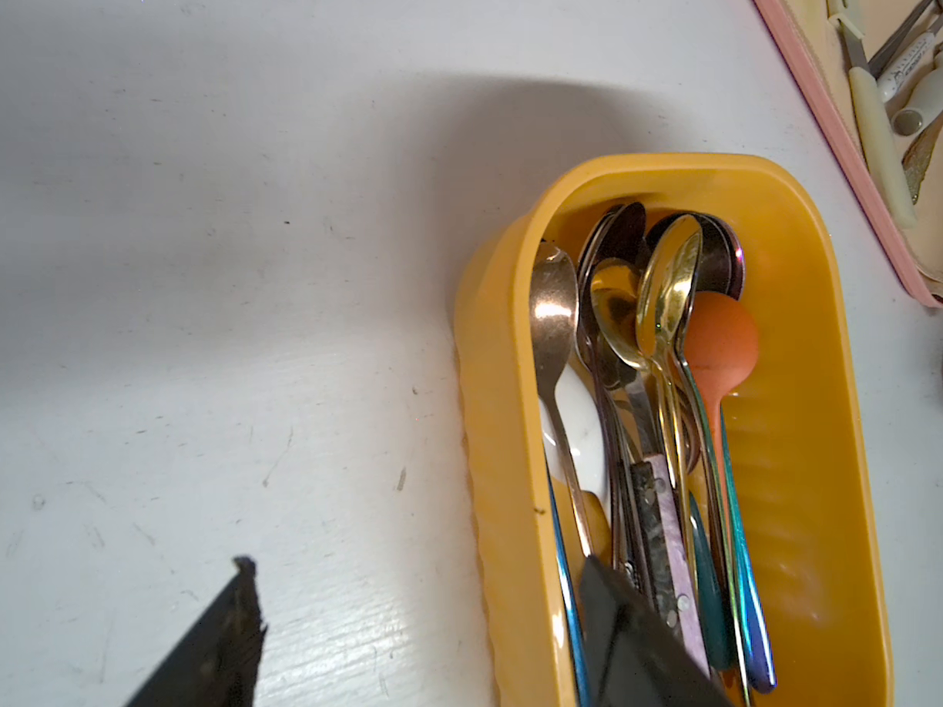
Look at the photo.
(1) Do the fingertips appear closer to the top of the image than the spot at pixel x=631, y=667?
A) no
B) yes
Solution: B
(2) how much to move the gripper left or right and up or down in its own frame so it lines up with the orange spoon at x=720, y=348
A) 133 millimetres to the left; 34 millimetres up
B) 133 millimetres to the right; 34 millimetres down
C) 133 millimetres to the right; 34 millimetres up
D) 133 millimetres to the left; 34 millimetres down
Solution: B
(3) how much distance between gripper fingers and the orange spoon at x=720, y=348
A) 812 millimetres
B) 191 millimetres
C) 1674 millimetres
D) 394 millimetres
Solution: B
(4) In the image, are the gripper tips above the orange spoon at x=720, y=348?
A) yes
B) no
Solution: B
